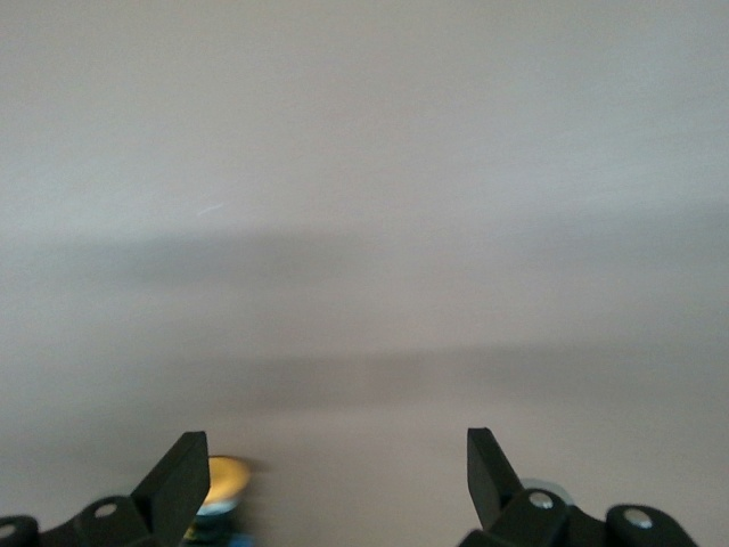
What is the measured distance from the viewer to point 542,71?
24.0 cm

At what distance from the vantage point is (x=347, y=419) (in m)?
0.272

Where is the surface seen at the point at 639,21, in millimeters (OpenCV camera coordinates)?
(146, -136, 234)

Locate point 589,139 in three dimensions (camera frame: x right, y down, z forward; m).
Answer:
(0.124, -0.076, 0.243)

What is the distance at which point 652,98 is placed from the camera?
23.9 cm

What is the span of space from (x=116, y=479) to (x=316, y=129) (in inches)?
10.16

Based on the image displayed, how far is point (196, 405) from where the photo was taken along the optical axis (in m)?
0.277

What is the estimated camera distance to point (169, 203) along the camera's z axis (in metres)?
0.259

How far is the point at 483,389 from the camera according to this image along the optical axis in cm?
26.5

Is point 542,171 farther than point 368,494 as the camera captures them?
No

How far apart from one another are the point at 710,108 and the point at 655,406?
0.562 ft

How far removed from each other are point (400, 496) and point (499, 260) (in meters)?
0.160

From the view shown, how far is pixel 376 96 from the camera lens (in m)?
0.247

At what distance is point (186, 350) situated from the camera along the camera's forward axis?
0.893ft

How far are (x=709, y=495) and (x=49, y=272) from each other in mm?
425

